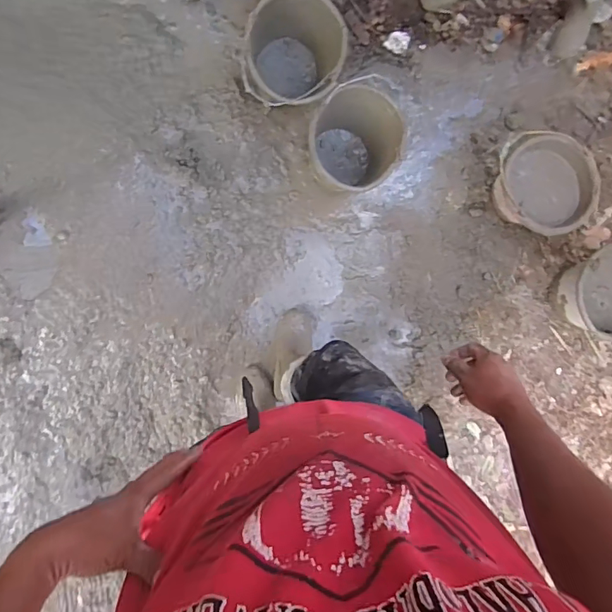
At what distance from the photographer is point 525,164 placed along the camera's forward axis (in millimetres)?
1478

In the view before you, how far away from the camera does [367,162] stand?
155.2cm

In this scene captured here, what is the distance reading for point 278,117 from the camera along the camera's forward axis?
4.861 feet

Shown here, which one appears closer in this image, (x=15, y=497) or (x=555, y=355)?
(x=15, y=497)

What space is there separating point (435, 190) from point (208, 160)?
77.1 centimetres

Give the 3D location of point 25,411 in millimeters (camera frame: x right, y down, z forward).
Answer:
(-792, 296, 1296)

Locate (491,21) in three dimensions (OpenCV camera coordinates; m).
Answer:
(0.650, -1.002, 1.627)

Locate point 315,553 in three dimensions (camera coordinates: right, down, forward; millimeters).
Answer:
(5, 158, 309)

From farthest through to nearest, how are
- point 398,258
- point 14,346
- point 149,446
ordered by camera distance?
1. point 398,258
2. point 149,446
3. point 14,346

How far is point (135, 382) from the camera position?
4.431 ft

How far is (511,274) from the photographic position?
1603mm

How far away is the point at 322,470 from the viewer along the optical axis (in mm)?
375

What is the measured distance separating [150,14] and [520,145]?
121.9 cm

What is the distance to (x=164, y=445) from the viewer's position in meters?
1.411

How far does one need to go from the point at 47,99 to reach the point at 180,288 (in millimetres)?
652

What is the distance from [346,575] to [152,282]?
1.129 m

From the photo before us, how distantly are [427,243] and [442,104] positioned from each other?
0.494m

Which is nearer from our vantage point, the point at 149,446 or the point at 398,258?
the point at 149,446

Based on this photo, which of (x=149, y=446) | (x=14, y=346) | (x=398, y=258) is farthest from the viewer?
(x=398, y=258)

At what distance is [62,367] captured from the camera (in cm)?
130.0

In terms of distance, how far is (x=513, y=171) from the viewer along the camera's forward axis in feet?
4.898

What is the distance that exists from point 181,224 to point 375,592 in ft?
3.932
